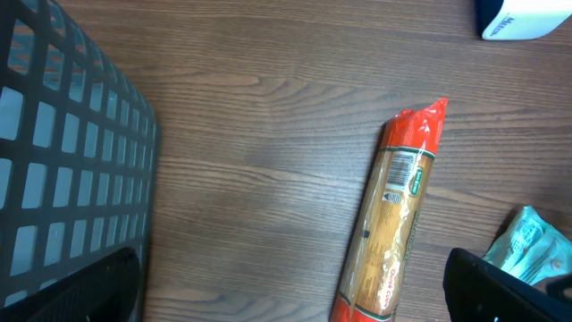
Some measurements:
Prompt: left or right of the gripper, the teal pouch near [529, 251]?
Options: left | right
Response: right

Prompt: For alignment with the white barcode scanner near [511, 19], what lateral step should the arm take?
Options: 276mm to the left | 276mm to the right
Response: 276mm to the right

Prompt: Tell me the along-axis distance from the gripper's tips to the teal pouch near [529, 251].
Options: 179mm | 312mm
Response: 179mm

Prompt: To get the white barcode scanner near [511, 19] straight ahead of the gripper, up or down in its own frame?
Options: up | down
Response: up

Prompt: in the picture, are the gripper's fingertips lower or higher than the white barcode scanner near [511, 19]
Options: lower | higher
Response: lower

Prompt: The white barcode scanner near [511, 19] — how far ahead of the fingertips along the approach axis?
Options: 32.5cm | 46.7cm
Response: 32.5cm

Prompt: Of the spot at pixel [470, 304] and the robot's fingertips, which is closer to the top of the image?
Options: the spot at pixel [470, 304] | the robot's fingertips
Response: the robot's fingertips

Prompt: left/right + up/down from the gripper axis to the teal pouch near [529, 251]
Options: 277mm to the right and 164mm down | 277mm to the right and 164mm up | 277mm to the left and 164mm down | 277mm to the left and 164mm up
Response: 277mm to the right and 164mm down

